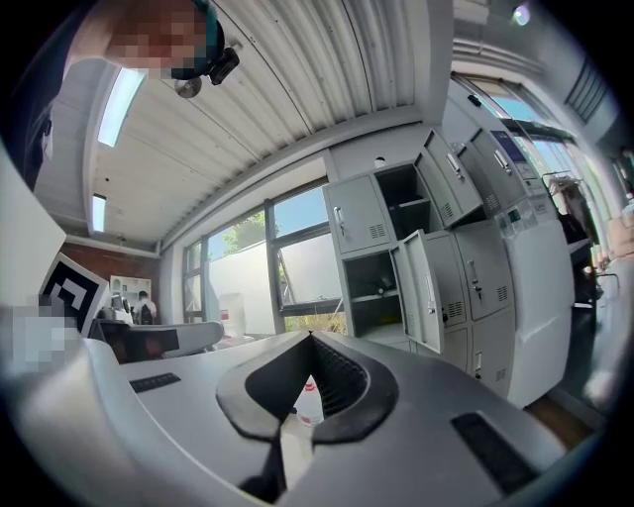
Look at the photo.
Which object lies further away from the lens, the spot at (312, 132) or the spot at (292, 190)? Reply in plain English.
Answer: From the camera's viewpoint, the farther of the spot at (312, 132) and the spot at (292, 190) is the spot at (292, 190).
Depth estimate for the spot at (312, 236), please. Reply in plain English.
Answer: Seen from the camera, the spot at (312, 236) lies at a depth of 1.64 m.
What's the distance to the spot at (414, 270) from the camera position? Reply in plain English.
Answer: Looking through the camera, the spot at (414, 270) is about 0.50 m away.
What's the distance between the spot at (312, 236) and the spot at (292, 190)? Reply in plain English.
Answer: The estimated distance from the spot at (292, 190) to the spot at (312, 236) is 0.71 m.
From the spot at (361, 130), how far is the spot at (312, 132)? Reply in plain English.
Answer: Going straight from the spot at (361, 130) to the spot at (312, 132) covers 0.52 m.
